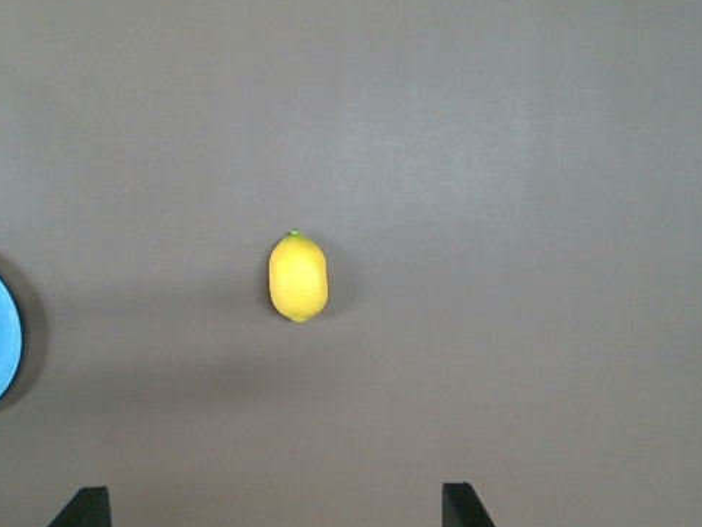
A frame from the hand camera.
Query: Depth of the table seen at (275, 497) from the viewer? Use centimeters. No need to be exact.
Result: 62
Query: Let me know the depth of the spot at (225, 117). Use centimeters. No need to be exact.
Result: 59
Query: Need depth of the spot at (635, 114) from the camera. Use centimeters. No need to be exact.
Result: 61
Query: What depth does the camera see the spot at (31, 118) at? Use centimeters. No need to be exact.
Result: 58
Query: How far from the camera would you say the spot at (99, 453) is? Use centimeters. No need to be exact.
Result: 61
